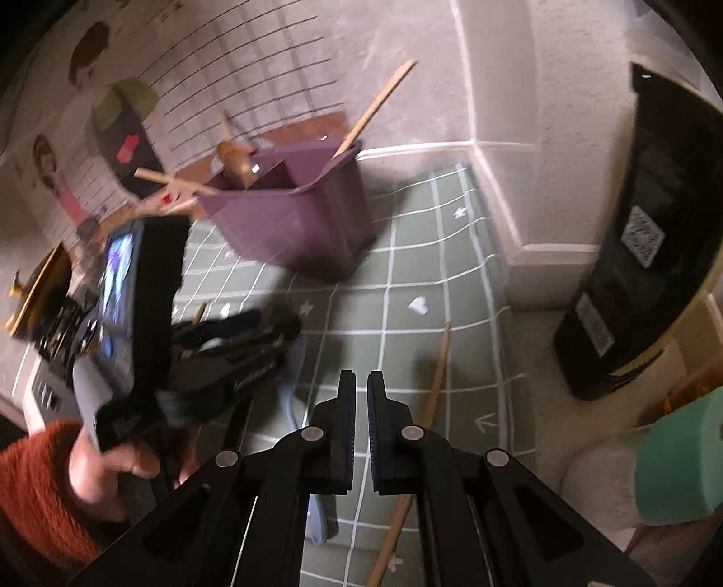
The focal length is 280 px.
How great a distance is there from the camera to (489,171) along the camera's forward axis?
0.228 m

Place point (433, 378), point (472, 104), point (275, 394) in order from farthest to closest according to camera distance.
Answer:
point (472, 104) > point (275, 394) > point (433, 378)

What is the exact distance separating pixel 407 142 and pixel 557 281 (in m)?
0.242

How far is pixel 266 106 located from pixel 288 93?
3.6cm

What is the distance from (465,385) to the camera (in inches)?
6.74

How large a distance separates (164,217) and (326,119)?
10.63 inches

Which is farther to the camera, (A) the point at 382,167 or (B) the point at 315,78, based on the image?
(A) the point at 382,167

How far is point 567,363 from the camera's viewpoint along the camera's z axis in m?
0.150

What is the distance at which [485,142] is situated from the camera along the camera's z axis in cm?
22.8

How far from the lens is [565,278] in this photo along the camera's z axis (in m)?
0.158

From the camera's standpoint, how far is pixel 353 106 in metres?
0.266

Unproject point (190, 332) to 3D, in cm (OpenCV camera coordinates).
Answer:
(-13.0, 1.9, 18.5)

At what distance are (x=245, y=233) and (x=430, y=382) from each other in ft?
0.751

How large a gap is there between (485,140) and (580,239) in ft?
0.499

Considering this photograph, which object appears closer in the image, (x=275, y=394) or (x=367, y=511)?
(x=367, y=511)

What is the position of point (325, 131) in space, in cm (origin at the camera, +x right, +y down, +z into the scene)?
(-4.4, -21.8, 29.4)

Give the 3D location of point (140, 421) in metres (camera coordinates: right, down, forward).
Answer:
(-0.096, 0.050, 0.085)

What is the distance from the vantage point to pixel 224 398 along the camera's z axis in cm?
11.3

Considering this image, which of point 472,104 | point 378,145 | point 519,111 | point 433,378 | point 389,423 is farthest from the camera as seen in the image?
point 378,145

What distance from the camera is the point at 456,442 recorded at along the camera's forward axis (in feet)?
0.497

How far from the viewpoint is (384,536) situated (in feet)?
0.404

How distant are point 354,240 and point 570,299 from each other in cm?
19.5

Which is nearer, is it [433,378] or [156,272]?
[156,272]
